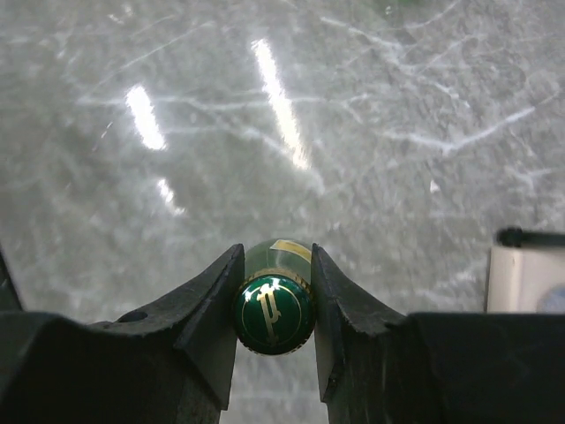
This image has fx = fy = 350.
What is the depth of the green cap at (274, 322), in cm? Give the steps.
Real span ≈ 2.7 cm
Edge pixels: (274, 268), (274, 354)
Apparent span = 354 - 268 = 86 px
Distance from the camera = focal length · real span / apparent span = 350 · 2.7 / 86 = 11.0 cm
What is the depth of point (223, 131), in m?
0.333
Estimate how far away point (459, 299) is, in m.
0.342
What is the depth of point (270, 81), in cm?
33.3
